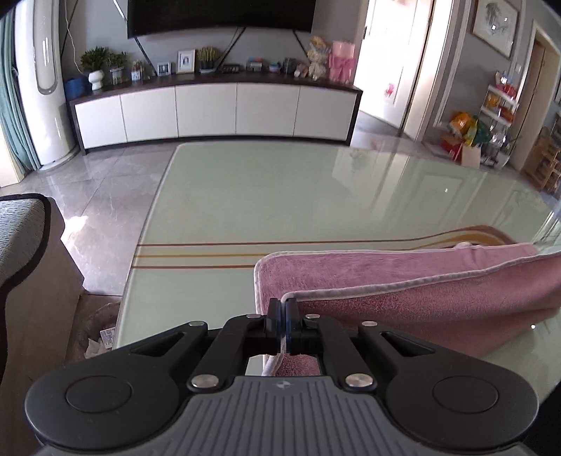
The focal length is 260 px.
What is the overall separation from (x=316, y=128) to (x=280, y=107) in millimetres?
278

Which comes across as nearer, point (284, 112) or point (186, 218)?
point (186, 218)

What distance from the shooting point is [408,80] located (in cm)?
190.3

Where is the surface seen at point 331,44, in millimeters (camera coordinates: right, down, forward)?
(332, -1366, 1412)

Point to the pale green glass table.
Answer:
(280,196)

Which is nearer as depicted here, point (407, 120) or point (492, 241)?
point (492, 241)

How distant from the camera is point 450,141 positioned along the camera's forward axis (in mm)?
1919

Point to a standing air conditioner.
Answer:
(41, 84)

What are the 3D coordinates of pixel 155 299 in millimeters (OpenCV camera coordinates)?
(-144, 65, 268)

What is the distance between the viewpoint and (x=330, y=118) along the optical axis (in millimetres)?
1537

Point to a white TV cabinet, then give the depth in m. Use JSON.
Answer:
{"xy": [217, 108], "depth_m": 1.406}

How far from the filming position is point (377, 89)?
222.7cm

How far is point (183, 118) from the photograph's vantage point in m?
1.415

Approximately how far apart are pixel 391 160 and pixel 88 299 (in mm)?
1017

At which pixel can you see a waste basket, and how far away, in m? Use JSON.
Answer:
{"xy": [101, 333], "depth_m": 0.431}

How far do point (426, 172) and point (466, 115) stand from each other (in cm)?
197.8

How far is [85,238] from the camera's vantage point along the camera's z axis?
35.81 inches

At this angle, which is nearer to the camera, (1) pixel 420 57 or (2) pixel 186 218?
(2) pixel 186 218

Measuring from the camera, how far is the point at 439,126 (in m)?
1.945

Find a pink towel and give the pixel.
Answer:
[403, 273]

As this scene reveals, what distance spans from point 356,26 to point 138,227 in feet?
6.095

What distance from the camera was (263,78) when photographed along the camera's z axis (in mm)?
1355
